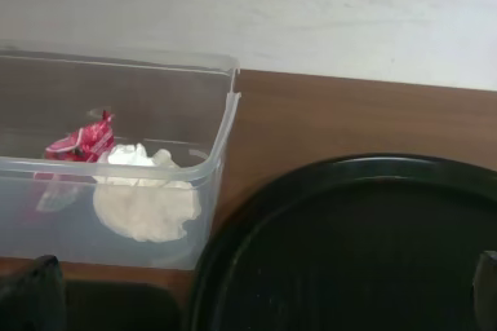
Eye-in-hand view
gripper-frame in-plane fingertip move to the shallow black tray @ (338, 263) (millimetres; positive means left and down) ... (-50, 155)
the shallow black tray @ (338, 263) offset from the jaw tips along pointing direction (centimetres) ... 16.4
